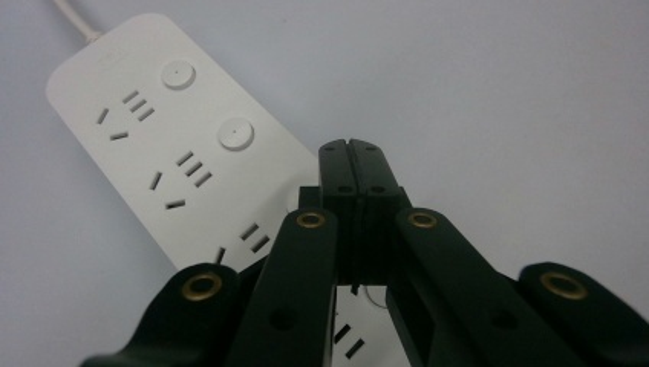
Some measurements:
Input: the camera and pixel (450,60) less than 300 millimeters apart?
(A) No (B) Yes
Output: B
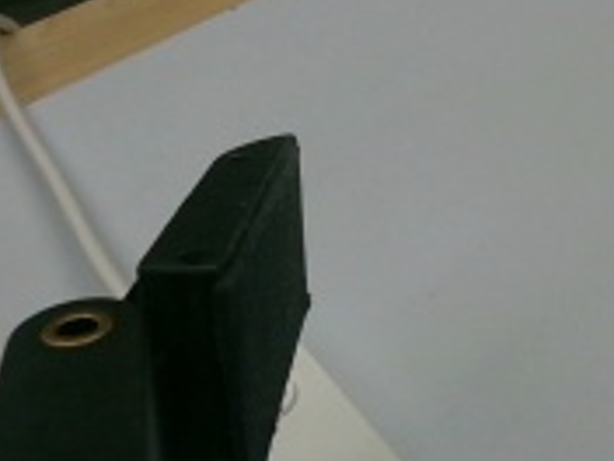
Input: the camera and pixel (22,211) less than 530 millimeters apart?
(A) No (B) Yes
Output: B
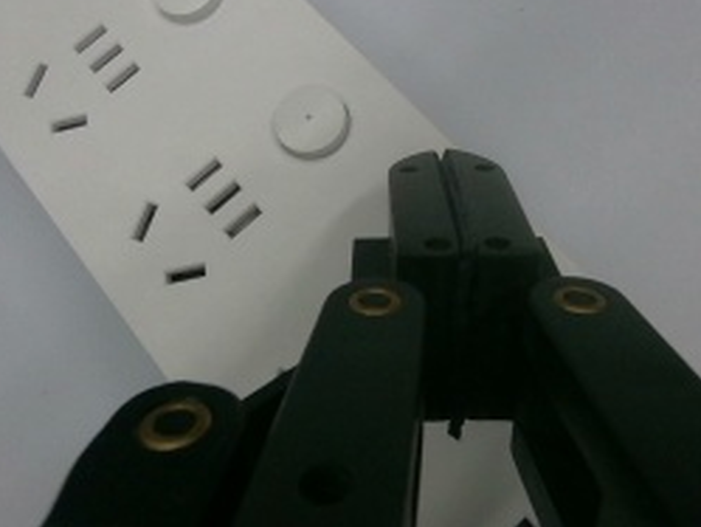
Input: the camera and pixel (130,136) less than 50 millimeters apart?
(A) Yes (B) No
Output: B
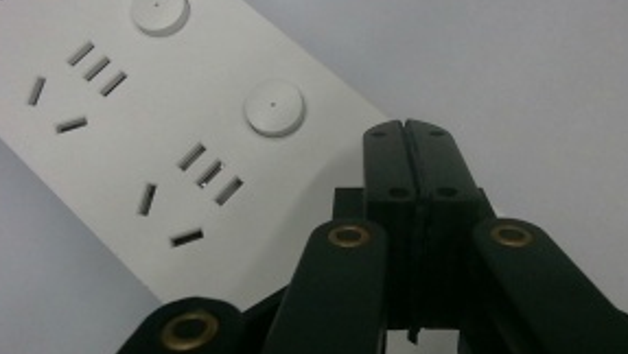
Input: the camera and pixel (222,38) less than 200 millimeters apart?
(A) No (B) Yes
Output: B
